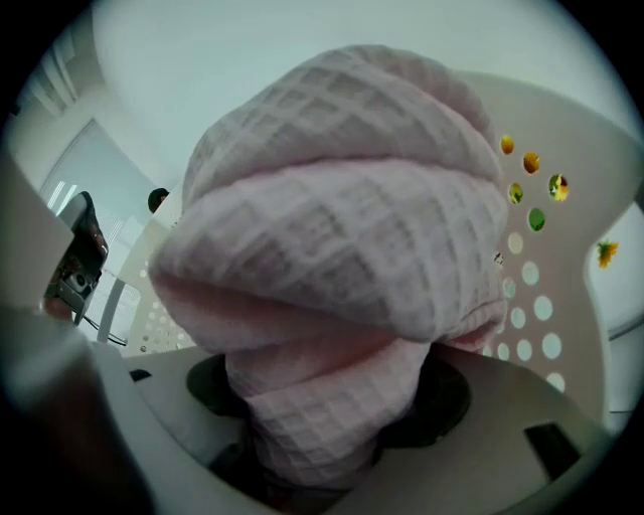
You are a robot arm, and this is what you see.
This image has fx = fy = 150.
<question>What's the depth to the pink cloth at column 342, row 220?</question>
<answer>roughly 6.0 centimeters</answer>
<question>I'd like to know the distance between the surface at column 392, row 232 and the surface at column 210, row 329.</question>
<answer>roughly 10.6 centimeters</answer>
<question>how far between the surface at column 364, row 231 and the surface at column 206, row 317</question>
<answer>roughly 9.3 centimeters</answer>
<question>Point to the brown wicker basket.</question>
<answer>I don't see a brown wicker basket.</answer>
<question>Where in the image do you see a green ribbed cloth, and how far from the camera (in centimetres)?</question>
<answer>This image doesn't seem to have a green ribbed cloth in it.</answer>
